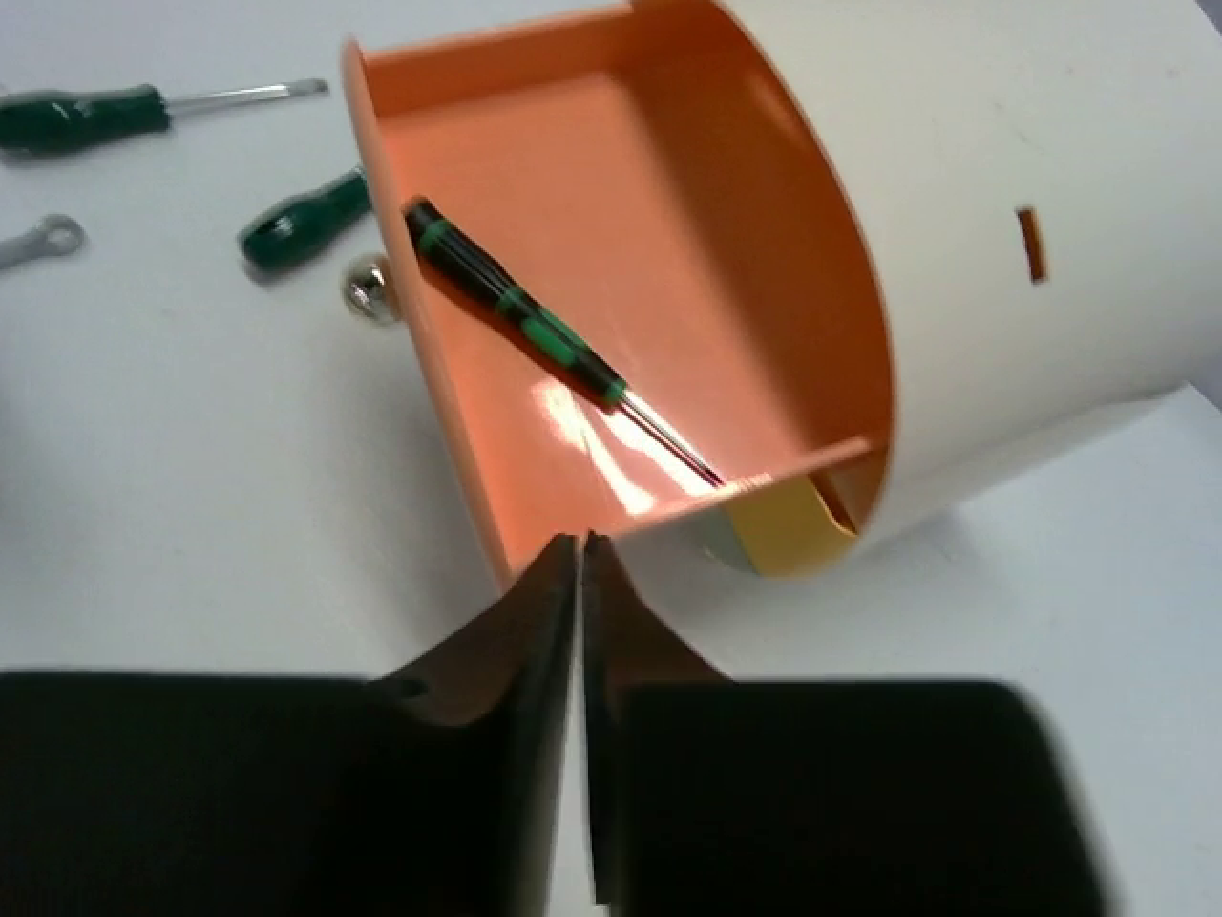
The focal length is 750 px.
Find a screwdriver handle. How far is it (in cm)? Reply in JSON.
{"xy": [302, 224], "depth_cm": 43.4}
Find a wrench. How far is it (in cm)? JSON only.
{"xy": [58, 234], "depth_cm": 43.9}
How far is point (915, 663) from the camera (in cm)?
41.6
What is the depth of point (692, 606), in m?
0.411
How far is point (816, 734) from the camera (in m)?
0.033
